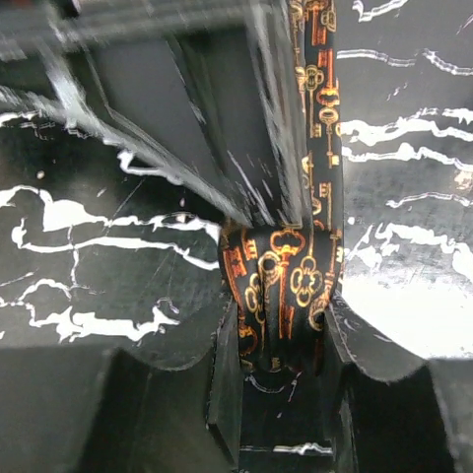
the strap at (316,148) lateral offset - Right: 1.1 cm.
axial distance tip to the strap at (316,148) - 2.8 cm.
